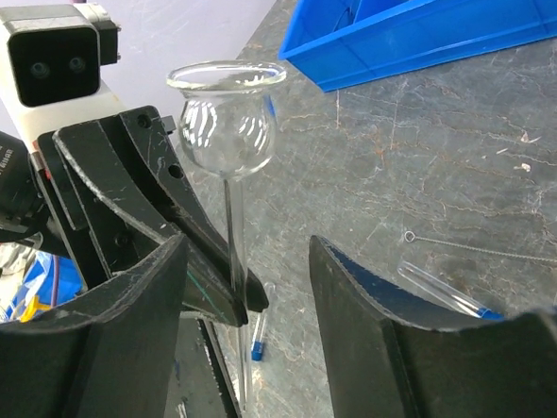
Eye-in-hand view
Q1. What is the fingertip distance to the blue-capped test tube at <258, 349>?
A1. 29.0 centimetres

